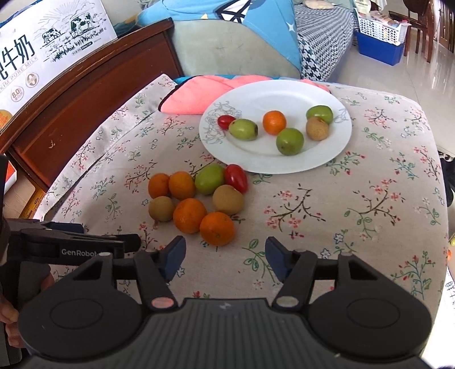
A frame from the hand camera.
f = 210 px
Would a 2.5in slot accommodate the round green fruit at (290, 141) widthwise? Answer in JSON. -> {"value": true}
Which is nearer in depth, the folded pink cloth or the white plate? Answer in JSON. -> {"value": "white plate"}
